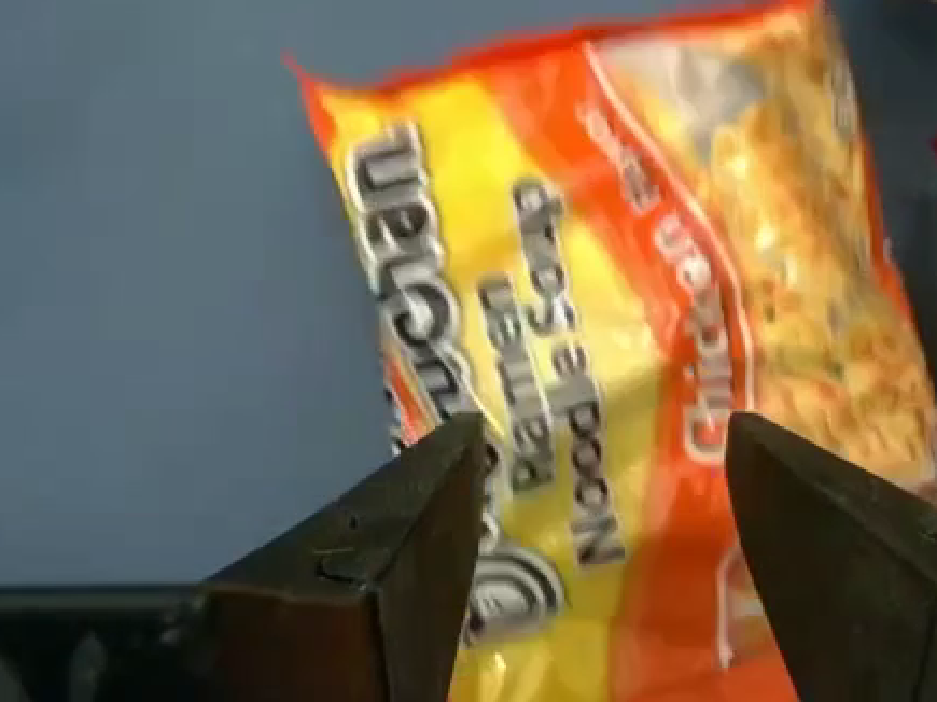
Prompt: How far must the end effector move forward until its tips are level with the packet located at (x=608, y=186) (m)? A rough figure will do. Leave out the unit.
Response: 0.03

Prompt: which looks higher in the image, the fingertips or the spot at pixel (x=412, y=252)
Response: the spot at pixel (x=412, y=252)

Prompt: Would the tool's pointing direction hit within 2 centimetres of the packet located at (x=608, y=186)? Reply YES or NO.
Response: NO

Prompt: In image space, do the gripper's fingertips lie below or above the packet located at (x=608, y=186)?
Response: below

